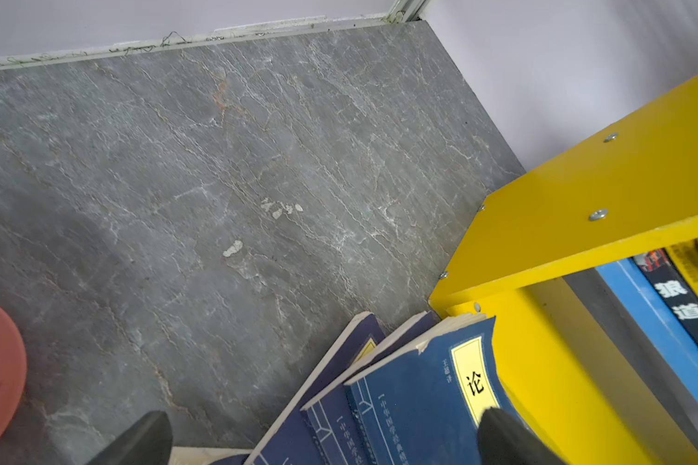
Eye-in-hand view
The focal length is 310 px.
(1) Considering only straight-line distance, is the thin yellow book @ (683, 253) within 54 cm of the gripper's fingertips?
a. No
b. Yes
Solution: b
(2) From the yellow title label @ (467, 357), is the gripper toward the left or right edge of the image?
a. right
b. left
Solution: b
(3) With respect to the thin yellow book @ (683, 253), does the yellow title label @ (467, 357) appear down or up in the frame?
a. up
b. down
Solution: b
(4) Would 5 cm of travel straight ahead put the fingertips further forward than the yellow title label @ (467, 357)?
a. No
b. Yes
Solution: a
